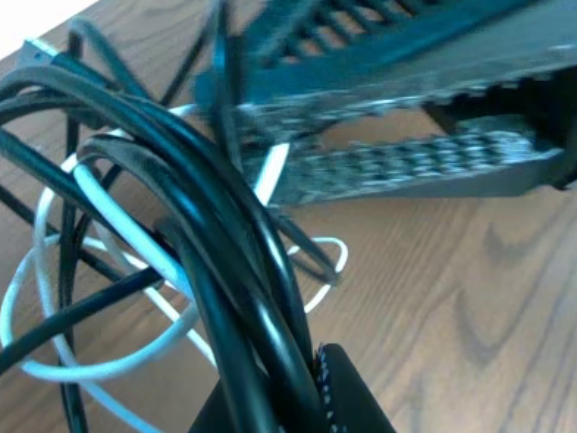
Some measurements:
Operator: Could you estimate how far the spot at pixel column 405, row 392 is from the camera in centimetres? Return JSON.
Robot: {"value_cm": 33.8}
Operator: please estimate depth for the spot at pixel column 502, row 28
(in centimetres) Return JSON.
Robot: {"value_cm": 7.7}
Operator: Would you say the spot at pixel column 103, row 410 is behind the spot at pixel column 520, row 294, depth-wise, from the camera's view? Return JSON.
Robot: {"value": false}
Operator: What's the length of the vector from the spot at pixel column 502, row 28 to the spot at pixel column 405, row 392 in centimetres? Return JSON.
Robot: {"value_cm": 30.8}
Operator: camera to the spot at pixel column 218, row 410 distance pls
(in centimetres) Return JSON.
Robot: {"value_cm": 6.8}
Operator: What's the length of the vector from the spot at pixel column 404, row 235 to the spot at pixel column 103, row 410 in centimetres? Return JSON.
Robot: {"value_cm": 26.7}
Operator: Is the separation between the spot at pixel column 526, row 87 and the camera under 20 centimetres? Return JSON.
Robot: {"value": true}
